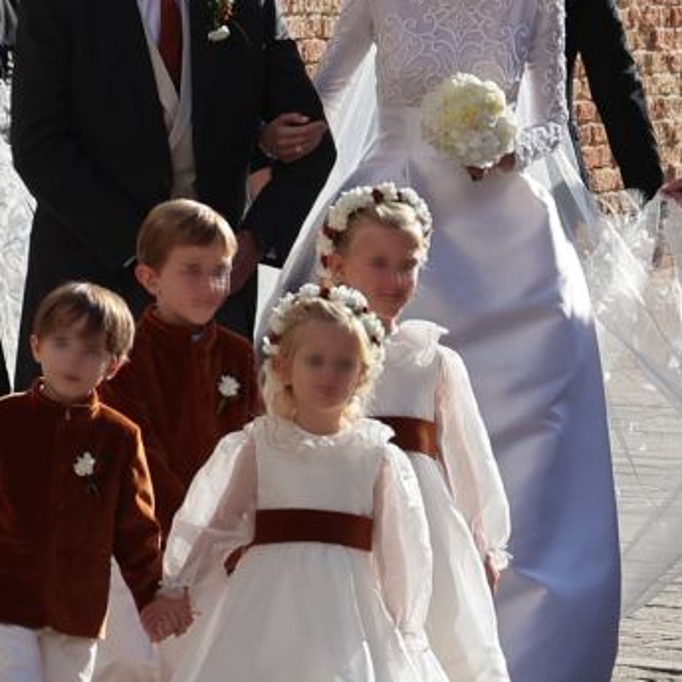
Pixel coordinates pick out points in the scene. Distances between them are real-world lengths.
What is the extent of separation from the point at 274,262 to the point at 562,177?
4.02 ft

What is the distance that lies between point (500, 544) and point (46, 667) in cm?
157

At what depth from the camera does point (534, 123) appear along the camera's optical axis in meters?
18.0

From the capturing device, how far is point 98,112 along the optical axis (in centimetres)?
1713

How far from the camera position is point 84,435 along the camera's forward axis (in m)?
14.9

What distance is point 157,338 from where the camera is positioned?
16019 millimetres

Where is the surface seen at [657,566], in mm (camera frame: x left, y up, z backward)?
(-687, -489, -18124)

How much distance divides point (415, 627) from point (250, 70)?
105 inches

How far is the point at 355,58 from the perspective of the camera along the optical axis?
1820cm

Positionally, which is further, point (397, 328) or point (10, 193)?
point (10, 193)

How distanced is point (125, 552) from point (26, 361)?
3.21m

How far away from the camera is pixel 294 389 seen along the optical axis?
49.1 ft

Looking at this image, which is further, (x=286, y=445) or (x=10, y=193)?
(x=10, y=193)

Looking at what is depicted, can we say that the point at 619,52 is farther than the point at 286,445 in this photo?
Yes

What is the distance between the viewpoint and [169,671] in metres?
15.4

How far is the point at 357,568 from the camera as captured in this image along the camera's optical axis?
1495cm

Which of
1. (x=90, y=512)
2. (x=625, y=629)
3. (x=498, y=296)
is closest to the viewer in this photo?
(x=90, y=512)

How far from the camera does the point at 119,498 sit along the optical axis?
49.0ft

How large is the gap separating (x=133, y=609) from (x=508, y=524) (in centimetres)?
117

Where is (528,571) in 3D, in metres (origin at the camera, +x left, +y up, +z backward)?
(-0.39, -0.48, -17.33)

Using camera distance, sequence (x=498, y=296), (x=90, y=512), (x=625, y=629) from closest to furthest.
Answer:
(x=90, y=512) < (x=498, y=296) < (x=625, y=629)

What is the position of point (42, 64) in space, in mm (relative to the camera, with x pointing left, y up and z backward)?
(614, 570, -17186)

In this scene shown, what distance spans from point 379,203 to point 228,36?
56.7 inches
